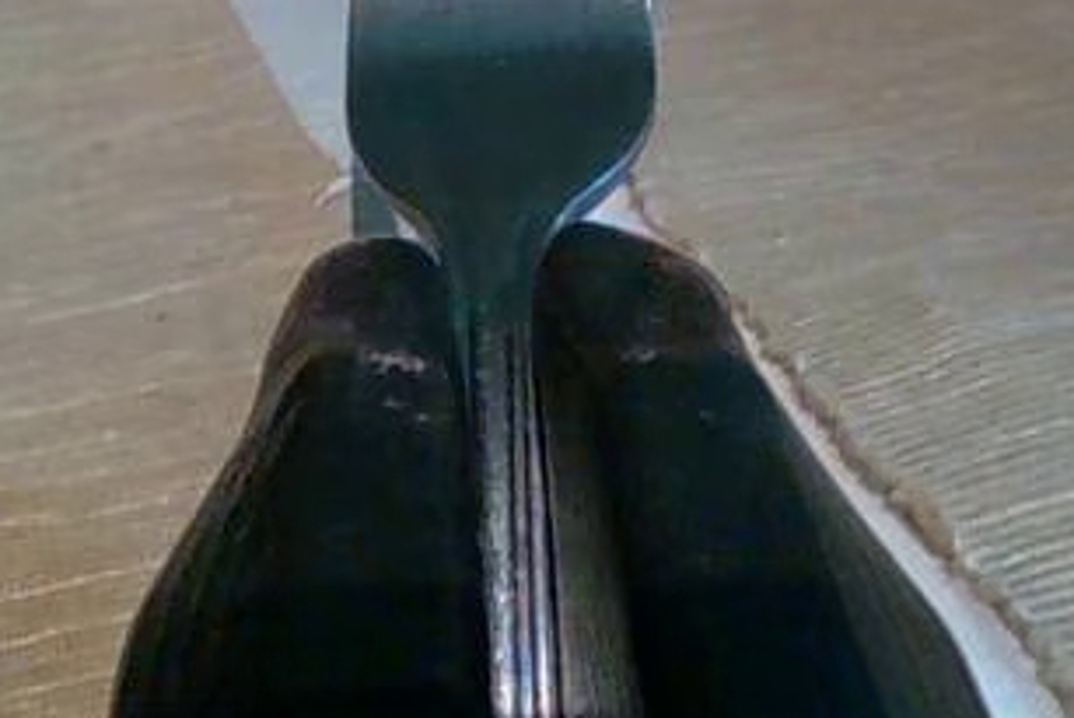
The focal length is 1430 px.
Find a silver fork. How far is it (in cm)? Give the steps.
Position in the image: (498, 26)
Edge pixels: (355, 140), (641, 140)
Apparent span = 641 - 355 = 286 px
Physical span ≈ 2.3 cm
Depth = focal length * physical span / apparent span = 1430 * 2.3 / 286 = 11.5 cm
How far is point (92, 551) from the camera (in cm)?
13.3
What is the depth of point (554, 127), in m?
0.115
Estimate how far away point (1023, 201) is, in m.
0.170
